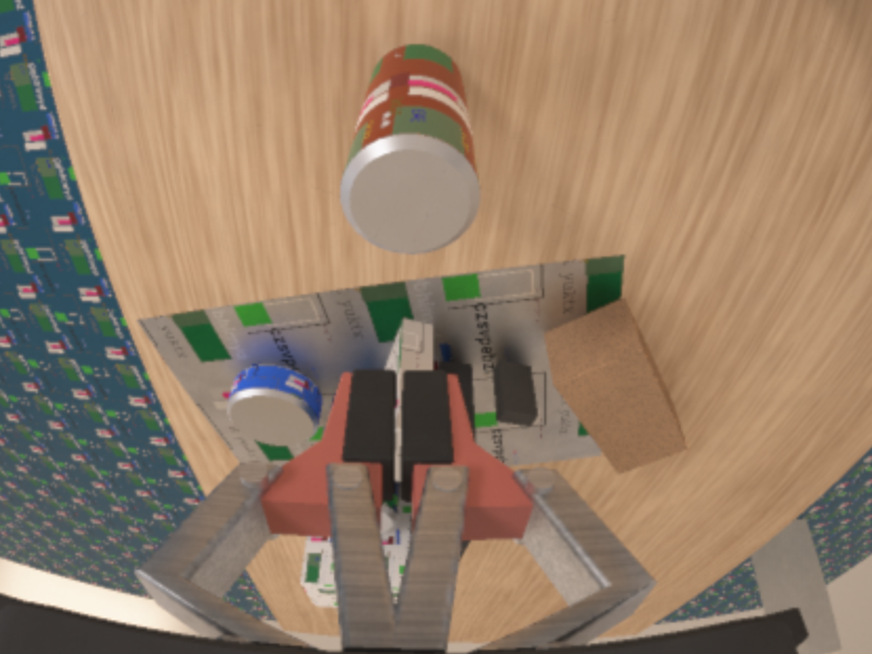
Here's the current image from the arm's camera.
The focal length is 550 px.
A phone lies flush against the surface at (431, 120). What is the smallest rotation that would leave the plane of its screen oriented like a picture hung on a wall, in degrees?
0°

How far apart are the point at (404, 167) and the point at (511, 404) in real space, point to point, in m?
0.27 m

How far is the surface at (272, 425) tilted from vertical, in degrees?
90°

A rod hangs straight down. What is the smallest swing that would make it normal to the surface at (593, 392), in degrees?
0°

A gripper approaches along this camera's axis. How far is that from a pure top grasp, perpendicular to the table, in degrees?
44°

